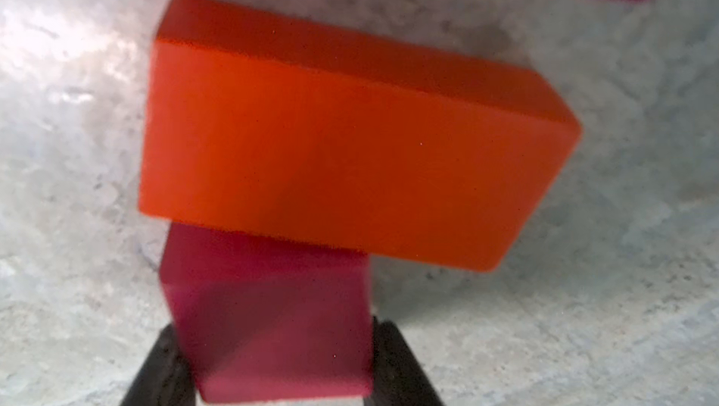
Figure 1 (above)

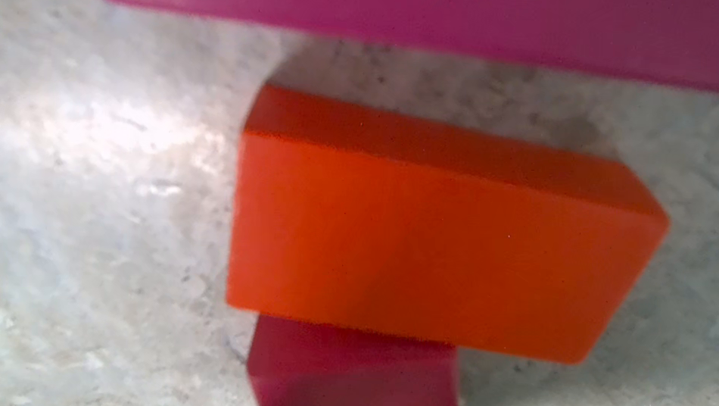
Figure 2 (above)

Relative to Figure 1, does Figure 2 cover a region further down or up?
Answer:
up
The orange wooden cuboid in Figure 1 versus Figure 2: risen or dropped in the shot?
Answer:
risen
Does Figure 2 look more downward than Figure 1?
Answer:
no
